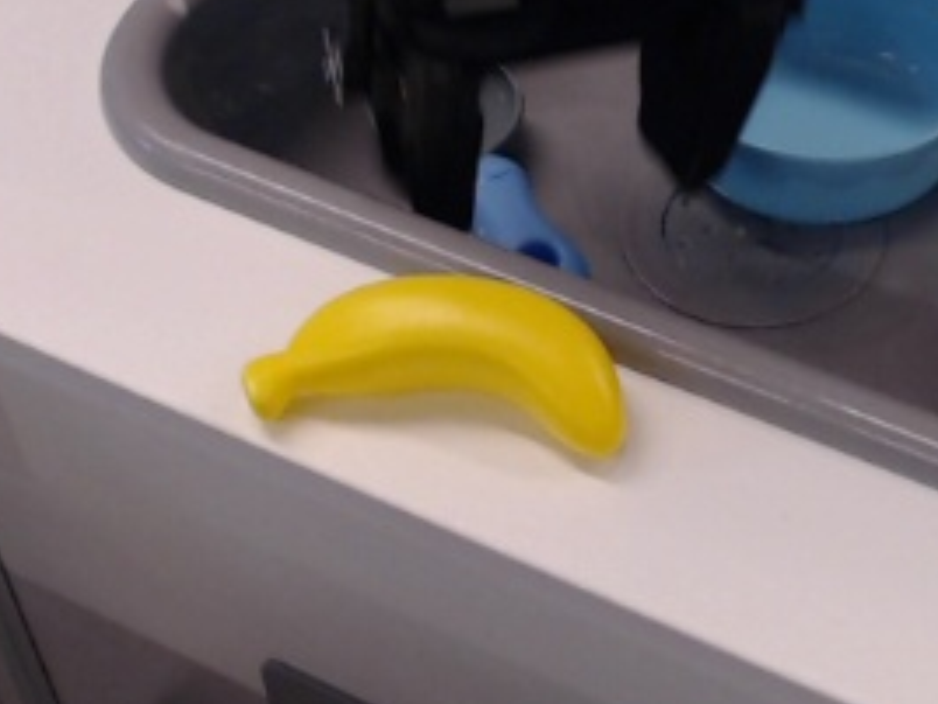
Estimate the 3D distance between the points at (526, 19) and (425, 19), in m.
0.025
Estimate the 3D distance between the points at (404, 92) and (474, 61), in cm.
1.5
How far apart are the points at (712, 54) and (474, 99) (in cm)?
5.5
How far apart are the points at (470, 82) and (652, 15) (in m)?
0.045
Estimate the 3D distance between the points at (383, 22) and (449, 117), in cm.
2.3
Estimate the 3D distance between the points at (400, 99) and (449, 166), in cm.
1.8
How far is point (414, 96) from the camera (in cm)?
40.8
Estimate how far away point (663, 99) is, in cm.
46.5
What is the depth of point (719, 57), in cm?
43.6
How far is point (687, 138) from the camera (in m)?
0.457
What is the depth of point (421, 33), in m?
0.408
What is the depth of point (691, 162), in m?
0.458
